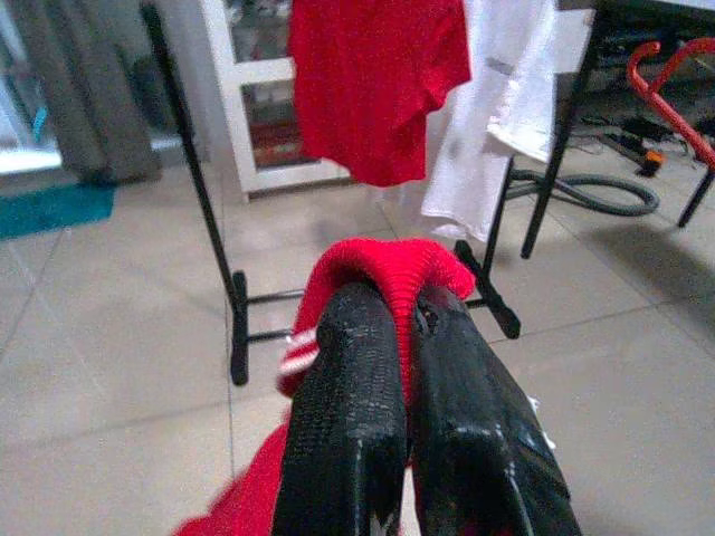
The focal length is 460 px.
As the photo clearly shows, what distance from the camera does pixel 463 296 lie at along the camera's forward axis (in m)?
0.100

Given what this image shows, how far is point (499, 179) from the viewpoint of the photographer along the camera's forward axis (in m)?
0.878

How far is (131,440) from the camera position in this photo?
34.94 inches

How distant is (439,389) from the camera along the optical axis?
6.2 cm

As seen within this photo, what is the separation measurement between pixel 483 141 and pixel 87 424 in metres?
0.962

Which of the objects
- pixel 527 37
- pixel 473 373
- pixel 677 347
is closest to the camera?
pixel 473 373

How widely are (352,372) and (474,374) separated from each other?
17 millimetres

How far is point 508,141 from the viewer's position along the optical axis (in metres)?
0.802

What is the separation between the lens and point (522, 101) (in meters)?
0.779

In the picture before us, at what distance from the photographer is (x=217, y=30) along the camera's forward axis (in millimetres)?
1198

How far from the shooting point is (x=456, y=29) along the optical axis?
712 mm

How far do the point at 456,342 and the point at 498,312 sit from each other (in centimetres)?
105.4

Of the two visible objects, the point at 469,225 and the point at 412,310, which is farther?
the point at 469,225

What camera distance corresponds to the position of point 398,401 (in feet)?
0.200

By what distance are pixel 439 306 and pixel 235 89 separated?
4.513ft

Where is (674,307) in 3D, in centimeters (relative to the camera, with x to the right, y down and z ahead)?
(75.6, 9.4, 108.6)

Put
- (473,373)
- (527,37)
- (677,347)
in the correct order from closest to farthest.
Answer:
(473,373)
(527,37)
(677,347)

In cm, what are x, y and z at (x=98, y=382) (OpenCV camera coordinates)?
(-57.4, 25.0, 98.9)

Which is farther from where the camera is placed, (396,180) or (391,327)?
(396,180)

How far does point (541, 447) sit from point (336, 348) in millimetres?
31

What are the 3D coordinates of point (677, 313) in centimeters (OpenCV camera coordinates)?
(75.5, 10.6, 107.3)

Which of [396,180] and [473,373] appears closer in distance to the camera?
[473,373]

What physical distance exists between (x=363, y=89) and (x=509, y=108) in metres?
0.263
